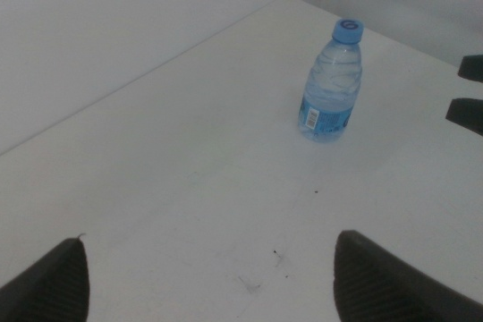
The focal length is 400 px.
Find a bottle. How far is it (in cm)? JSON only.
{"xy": [330, 82], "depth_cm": 49.1}
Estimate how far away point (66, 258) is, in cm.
10.1
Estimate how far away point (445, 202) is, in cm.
49.8
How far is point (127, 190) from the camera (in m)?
0.53
